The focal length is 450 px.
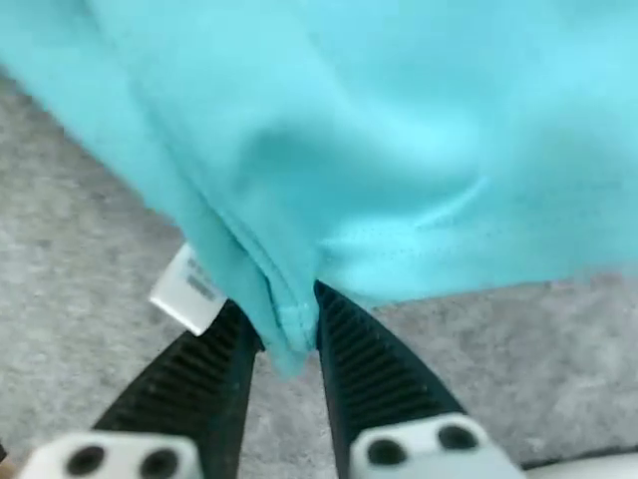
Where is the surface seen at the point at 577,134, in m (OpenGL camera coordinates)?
(0.067, 0.025, -0.115)

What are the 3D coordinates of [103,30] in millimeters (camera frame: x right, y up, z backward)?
(-50, 48, -108)

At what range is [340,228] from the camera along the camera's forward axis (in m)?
0.129

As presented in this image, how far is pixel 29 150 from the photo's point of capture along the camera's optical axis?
12.5 cm

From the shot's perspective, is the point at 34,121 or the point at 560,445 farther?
the point at 560,445

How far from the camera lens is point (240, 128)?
0.116m

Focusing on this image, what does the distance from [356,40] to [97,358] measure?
132mm

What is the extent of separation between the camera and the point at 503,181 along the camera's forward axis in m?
0.121

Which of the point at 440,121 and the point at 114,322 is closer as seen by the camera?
the point at 440,121

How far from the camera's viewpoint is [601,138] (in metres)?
0.115

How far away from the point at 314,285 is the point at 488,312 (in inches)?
2.41

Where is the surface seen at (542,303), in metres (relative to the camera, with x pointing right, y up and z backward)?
(0.075, -0.023, -0.148)

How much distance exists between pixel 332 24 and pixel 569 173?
0.237 feet

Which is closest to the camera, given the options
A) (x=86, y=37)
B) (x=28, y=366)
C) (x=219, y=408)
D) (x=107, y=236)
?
(x=219, y=408)

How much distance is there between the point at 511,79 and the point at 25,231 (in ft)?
0.465

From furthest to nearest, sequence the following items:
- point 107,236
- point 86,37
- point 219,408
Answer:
1. point 107,236
2. point 86,37
3. point 219,408

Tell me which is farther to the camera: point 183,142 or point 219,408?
point 183,142

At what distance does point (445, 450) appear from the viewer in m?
0.075

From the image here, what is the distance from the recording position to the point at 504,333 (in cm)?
15.3

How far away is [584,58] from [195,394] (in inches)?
4.63

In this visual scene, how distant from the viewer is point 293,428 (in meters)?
0.171

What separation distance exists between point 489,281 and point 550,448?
9.1cm

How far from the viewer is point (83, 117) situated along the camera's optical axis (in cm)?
11.6
